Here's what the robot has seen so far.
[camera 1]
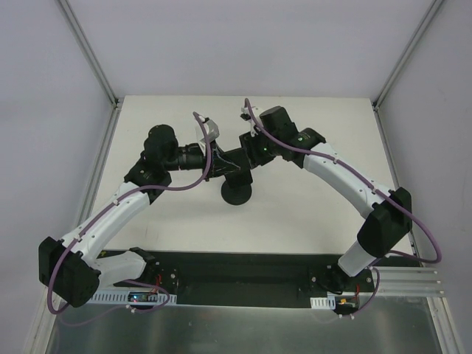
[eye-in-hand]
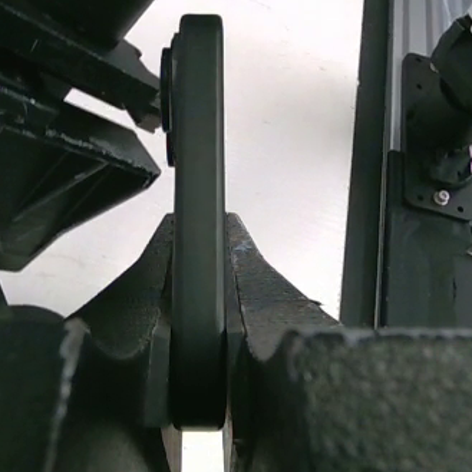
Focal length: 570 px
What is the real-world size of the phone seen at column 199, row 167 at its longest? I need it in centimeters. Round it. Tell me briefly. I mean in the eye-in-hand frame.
Maybe 7 cm.

